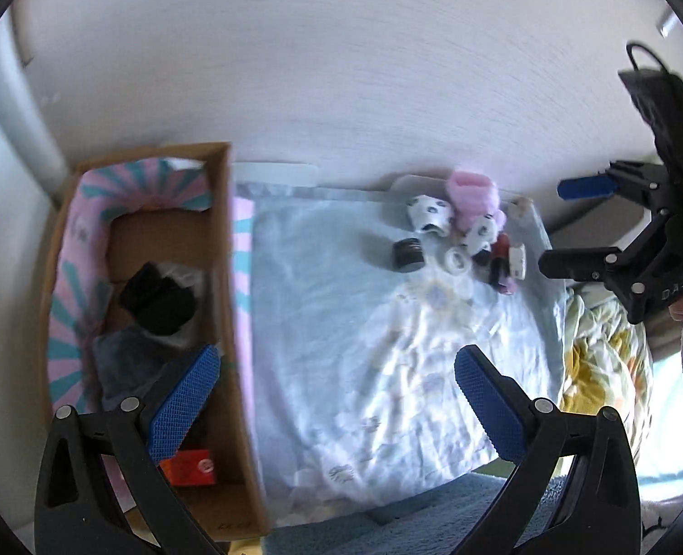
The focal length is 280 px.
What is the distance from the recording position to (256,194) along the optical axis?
1.062 ft

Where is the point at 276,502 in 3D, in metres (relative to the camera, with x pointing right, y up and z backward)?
(-0.066, -0.232, -0.215)

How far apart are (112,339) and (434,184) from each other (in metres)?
0.43

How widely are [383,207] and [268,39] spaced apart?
258 mm

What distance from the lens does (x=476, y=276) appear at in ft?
1.23

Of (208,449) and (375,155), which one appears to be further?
(375,155)

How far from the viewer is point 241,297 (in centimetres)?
27.3

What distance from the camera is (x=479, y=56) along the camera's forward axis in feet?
0.59

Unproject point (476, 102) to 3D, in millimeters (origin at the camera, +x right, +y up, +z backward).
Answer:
(149, 191, -239)

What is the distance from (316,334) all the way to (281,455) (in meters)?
0.13

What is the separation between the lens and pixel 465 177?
0.36 meters

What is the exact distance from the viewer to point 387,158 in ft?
1.06

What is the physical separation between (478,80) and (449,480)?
1.474 ft

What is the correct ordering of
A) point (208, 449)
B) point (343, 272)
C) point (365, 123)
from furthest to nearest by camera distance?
1. point (343, 272)
2. point (365, 123)
3. point (208, 449)

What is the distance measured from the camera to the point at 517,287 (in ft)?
1.28

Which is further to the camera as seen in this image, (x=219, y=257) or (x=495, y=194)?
(x=495, y=194)

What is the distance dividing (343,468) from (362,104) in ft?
1.22

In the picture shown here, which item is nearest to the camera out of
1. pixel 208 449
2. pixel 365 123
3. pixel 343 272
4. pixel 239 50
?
pixel 239 50

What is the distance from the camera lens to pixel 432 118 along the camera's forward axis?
26.4 cm

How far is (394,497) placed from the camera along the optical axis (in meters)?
0.24

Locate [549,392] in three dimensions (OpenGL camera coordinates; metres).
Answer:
(0.342, -0.190, -0.339)

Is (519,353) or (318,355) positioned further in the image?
(519,353)

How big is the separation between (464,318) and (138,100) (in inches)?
17.75
